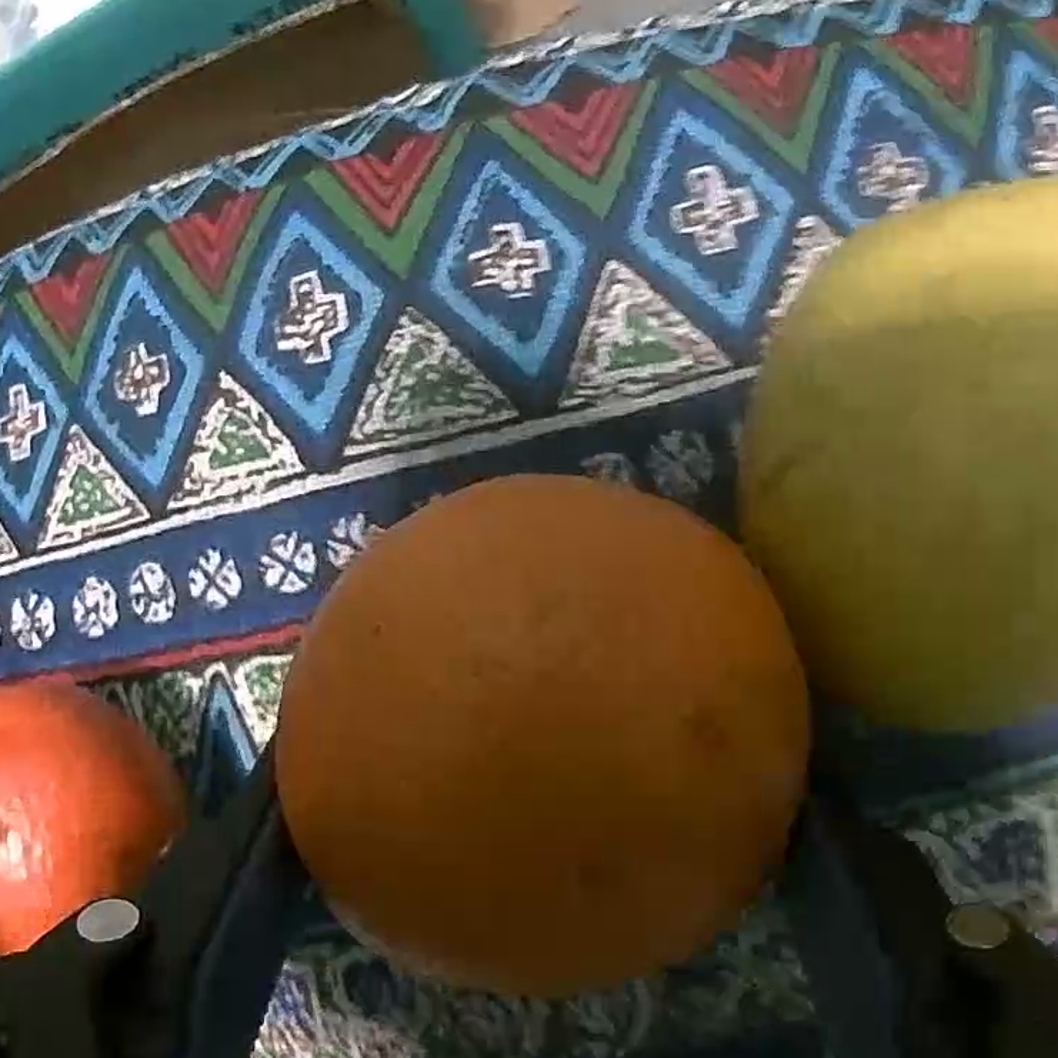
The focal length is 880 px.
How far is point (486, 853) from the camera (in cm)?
8.7
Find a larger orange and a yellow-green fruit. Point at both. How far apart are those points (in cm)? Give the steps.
Larger orange: pixel (543, 726), depth ≈ 8.7 cm
Yellow-green fruit: pixel (1010, 409), depth ≈ 8.3 cm
Gap in the image plane ≈ 5.9 cm
Depth gap = 8.7 − 8.3 = 0.4 cm
Total distance = √(gap in the image plane² + depth gap²) = √(5.9² + 0.4²) = 5.9 cm
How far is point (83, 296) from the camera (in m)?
0.159
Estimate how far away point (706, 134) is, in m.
0.145
